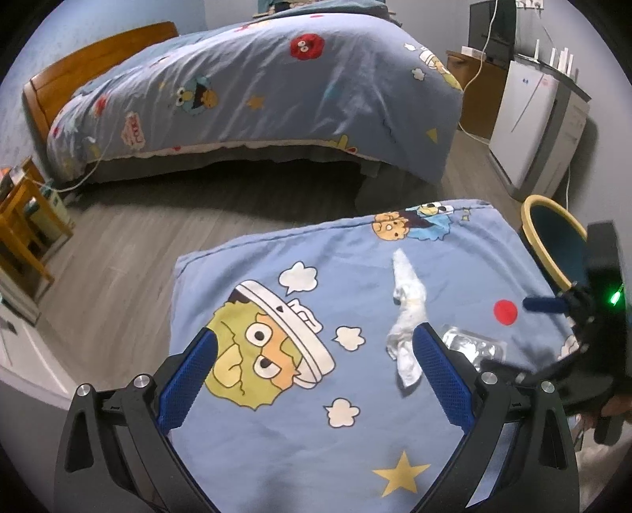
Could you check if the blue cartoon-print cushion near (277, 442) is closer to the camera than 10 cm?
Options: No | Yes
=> No
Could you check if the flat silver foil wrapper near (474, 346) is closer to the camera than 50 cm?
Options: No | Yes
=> Yes
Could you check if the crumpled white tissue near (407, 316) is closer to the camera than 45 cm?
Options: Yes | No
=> Yes
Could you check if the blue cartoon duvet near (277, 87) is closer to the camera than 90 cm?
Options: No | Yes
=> Yes
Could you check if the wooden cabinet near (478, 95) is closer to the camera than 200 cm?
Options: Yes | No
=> Yes
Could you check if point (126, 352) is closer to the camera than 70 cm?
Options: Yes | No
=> Yes
